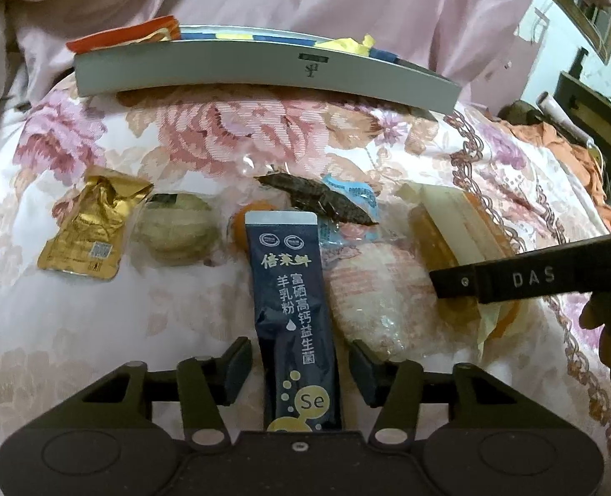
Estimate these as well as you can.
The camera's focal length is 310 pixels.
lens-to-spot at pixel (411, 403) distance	6.9 centimetres
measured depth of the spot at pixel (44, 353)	11.1 centimetres
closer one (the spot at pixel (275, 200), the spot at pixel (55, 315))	The spot at pixel (55, 315)
